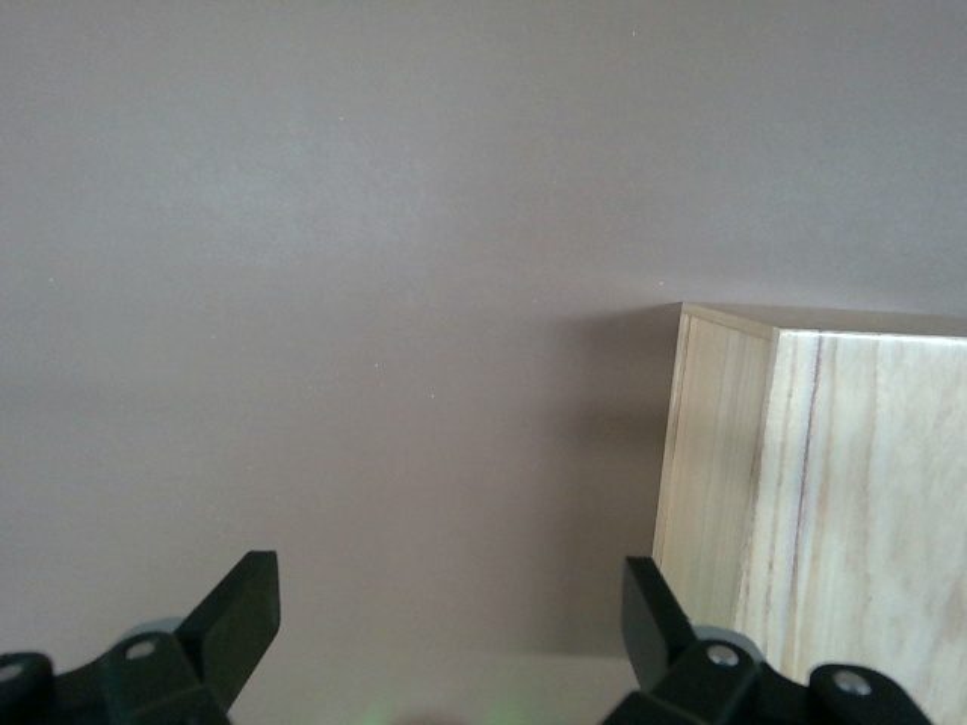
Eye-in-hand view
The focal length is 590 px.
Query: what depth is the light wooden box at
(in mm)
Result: The z-distance from the camera to the light wooden box is 409mm.
